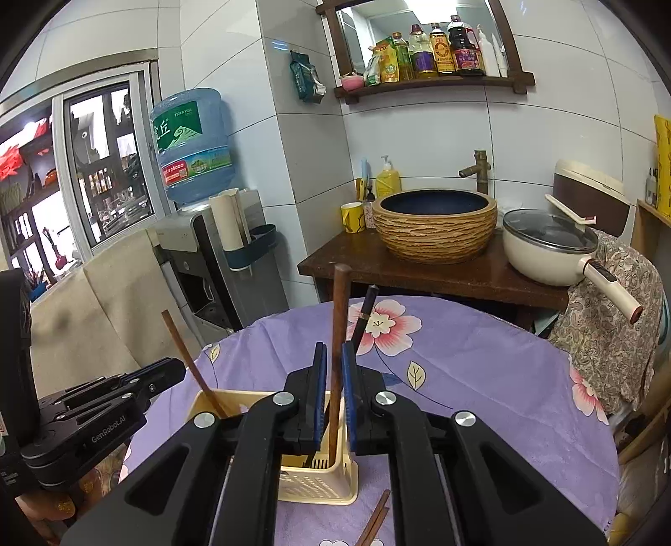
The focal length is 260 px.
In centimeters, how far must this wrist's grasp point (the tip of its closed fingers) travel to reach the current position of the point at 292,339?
37.0

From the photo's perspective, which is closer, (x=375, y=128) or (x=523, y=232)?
(x=523, y=232)

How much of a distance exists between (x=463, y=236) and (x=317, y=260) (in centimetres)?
45.2

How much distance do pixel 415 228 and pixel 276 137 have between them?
0.49 metres

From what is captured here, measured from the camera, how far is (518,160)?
67.2 cm

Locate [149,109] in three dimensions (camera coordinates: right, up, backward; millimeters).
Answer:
(-753, 701, -655)

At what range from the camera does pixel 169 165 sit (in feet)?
2.06

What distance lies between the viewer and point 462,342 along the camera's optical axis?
0.40m

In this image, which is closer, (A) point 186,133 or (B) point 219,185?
(A) point 186,133

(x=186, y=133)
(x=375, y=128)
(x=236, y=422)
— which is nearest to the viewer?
(x=236, y=422)

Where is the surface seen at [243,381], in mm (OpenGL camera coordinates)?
(-162, -174, -409)

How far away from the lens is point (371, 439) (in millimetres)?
62

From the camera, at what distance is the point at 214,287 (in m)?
0.75

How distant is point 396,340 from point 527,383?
24.4cm

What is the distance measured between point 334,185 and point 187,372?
804 mm

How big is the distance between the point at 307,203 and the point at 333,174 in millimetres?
200

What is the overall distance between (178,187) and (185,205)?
8.2 centimetres

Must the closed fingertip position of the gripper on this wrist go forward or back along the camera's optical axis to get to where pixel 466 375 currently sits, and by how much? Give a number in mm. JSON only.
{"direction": "forward", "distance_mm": 210}

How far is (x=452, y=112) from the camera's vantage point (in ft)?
2.34

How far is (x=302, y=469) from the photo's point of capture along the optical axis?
0.456 ft

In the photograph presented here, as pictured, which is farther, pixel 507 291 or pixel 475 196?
pixel 475 196

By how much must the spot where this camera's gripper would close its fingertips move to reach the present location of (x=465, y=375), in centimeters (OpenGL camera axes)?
(19.8, -10.5, -21.0)

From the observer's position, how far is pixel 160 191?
824 millimetres

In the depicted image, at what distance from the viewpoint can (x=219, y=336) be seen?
35.60 inches

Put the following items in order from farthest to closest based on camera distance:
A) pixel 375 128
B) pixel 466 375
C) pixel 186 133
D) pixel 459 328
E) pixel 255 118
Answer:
pixel 375 128 > pixel 255 118 > pixel 186 133 > pixel 459 328 > pixel 466 375

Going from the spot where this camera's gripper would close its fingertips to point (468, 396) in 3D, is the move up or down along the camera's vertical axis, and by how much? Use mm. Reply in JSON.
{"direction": "down", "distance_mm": 125}

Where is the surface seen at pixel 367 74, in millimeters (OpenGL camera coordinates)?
(117, 755, -702)
